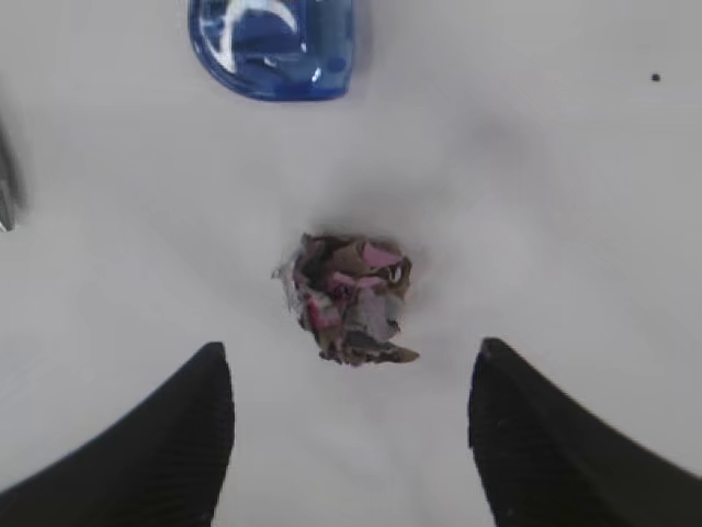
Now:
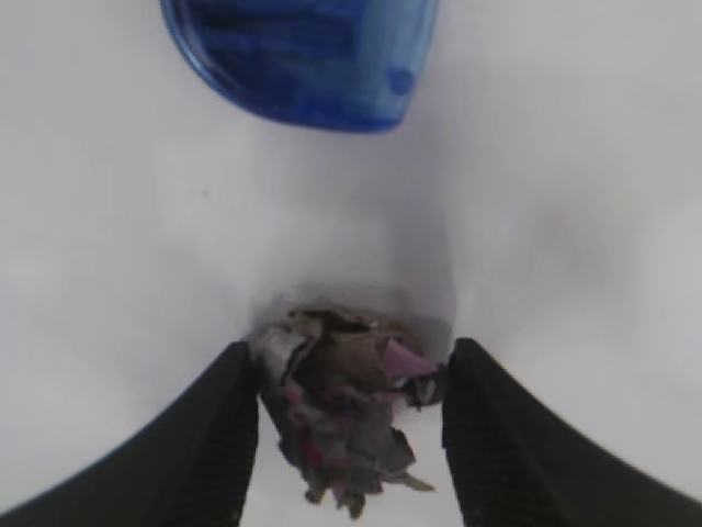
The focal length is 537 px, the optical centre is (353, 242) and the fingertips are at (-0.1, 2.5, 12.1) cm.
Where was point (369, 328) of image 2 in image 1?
[354, 241]
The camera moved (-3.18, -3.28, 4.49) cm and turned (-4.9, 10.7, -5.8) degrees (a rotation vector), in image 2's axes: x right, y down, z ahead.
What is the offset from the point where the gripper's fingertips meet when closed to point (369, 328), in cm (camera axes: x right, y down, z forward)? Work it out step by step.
In image 1: (354, 241)
Lens distortion: small
Corrected for the turn = (354, 241) rotated by (4.9, -10.7, 5.8) degrees = (255, 189)
Disparity in y = 189 − 328 = -139 px
Pixels from centre = 189 − 242 = -53 px
Depth = (focal length × move down − pixels from centre × move ahead) ÷ disparity = (537 × (-3.28) − (-53) × 4.49) ÷ (-139) = (-1761.36 − (-237.97)) ÷ (-139) = -1523.39 ÷ (-139) = 11.0 cm
Right of the camera = (x − centre x) × depth ÷ focal length = (369 − 353) × 11.0 ÷ 537 = 0.3 cm
Down from the camera = (y − centre y) × depth ÷ focal length = (328 − 242) × 11.0 ÷ 537 = 1.8 cm
Offset = (right, down, depth) − fingertips = (0.3, 1.8, 11.0) − (-0.1, 2.5, 12.1) = (0.4, -0.7, -1.1) cm
Would closing now pinch that exact spot? maybe
